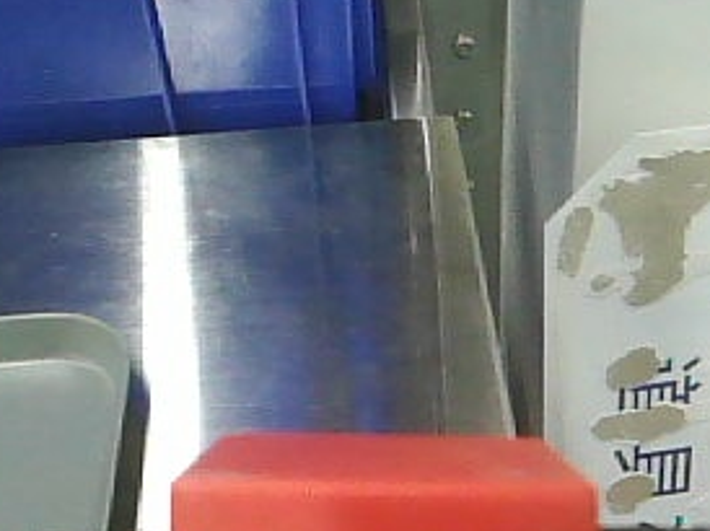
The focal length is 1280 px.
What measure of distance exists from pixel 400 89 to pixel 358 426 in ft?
0.828

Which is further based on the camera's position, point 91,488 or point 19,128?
point 19,128

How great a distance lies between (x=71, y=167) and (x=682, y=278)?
505mm

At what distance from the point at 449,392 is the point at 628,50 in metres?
0.419

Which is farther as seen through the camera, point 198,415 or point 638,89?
point 638,89

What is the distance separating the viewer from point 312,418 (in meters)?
0.459

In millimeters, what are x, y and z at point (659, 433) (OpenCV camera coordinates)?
(246, 136, 1033)

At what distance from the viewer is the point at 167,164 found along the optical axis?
59.3 centimetres

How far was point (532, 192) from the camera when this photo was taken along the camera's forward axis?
2.977ft

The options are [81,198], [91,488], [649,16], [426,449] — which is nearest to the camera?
[426,449]

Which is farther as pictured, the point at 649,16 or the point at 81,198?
the point at 649,16

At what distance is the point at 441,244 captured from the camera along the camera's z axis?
1.749 feet

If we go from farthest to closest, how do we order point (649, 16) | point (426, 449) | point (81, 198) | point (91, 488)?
point (649, 16), point (81, 198), point (91, 488), point (426, 449)

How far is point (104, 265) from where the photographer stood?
54.0cm

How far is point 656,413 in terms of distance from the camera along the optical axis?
40.11 inches

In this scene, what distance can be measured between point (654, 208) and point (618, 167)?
0.153ft

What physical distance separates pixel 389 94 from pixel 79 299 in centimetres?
20.7

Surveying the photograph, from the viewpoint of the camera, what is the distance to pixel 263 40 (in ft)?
1.928

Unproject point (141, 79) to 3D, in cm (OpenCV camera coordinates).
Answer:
(-9.9, -8.7, 60.0)

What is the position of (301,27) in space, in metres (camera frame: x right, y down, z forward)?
(-0.024, -0.109, 0.584)

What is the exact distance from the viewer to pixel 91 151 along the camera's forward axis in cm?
60.6

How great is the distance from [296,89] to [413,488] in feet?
1.728

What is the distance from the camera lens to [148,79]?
0.600 metres
